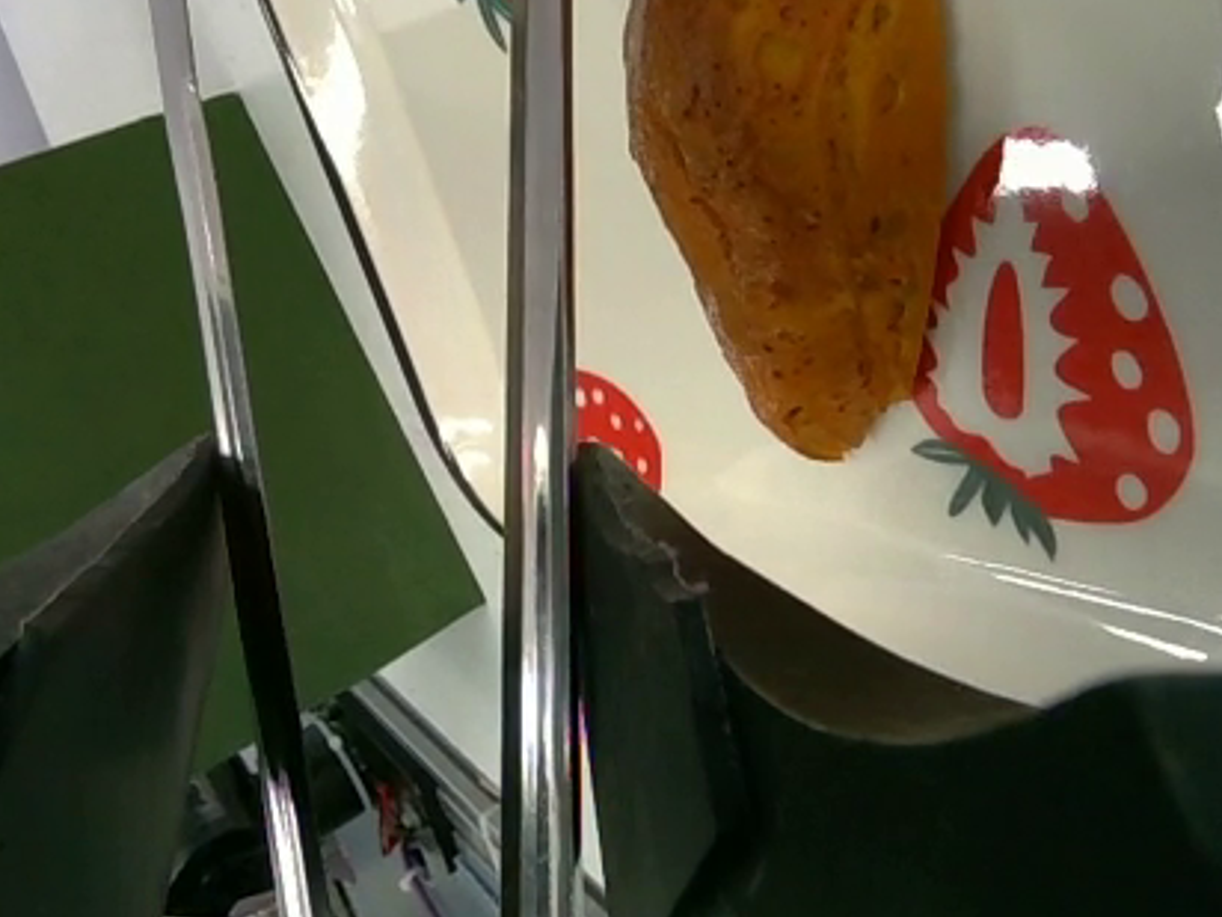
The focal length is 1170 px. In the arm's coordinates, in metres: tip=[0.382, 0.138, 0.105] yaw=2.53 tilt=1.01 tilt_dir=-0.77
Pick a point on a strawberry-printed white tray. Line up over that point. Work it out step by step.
Strawberry-printed white tray: at (1131, 467)
Going straight down, the gripper lands at: (784, 284)
Offset right in the image ≈ 0.048 m
Offset up in the image ≈ -0.007 m
Image right, in the arm's axes = (cos(yaw), sin(yaw)) = (cos(2.53), sin(2.53)) = (-0.819, 0.574)
Image up, in the arm's axes = (-sin(yaw), cos(yaw)) = (-0.574, -0.819)
Move = offset right × image right + offset up × image up = 0.048 × (-0.819, 0.574) + (-0.007) × (-0.574, -0.819) = (-0.035, 0.033) m
New position = tip + move = (0.382, 0.138) + (-0.035, 0.033) = (0.347, 0.171) m
Distance to move = √((-0.035)² + 0.033²) = 0.048 m
Lined up to begin with (within 0.02 m)? 0.048 ≥ 0.02, so no
